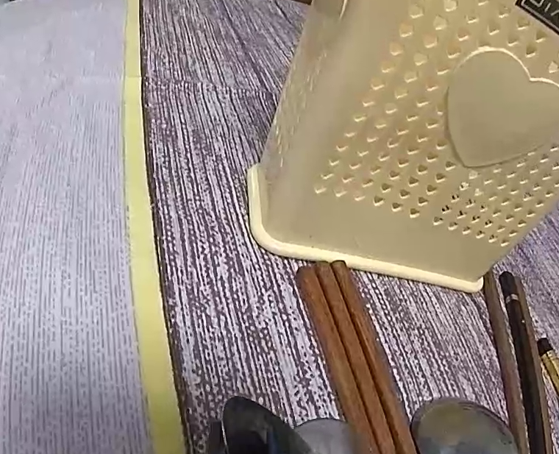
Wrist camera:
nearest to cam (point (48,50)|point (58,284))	Point (58,284).
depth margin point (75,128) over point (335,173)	4.4 cm.
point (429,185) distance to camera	18.0 cm.
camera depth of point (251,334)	16.1 cm.
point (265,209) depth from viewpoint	20.0 cm.
